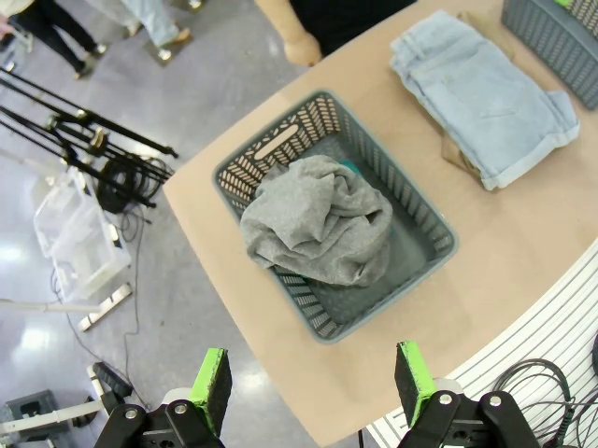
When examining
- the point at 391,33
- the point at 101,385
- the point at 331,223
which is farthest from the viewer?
the point at 101,385

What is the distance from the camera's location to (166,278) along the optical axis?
1.54 metres

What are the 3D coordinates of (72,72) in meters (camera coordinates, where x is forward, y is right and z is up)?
(1.911, -1.639, 1.146)

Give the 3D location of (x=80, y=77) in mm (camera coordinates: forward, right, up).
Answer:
(1866, -1506, 1062)

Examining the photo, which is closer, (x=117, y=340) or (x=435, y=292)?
(x=435, y=292)

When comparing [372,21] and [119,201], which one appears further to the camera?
[119,201]

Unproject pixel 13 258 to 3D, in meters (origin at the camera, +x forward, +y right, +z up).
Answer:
(1.873, -2.085, -0.215)

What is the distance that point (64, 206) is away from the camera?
1487 mm

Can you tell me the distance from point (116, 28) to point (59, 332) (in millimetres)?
2078

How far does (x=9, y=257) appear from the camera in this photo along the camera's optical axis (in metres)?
1.88

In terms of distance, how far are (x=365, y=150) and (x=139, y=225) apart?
142.8 centimetres

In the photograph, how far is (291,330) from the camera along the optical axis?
543 millimetres

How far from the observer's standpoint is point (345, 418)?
502mm

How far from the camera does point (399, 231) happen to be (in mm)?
530

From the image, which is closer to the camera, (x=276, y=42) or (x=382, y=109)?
(x=382, y=109)

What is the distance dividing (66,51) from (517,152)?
8.070 feet

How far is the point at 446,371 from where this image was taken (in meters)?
0.48

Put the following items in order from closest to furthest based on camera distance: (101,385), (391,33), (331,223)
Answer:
(331,223) < (391,33) < (101,385)

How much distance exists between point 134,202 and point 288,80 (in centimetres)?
98.1

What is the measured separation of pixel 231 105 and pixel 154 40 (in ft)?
2.23

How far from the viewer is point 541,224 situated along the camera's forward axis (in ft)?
1.57

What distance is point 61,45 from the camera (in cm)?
158.2

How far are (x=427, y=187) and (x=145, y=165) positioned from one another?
136.5 cm
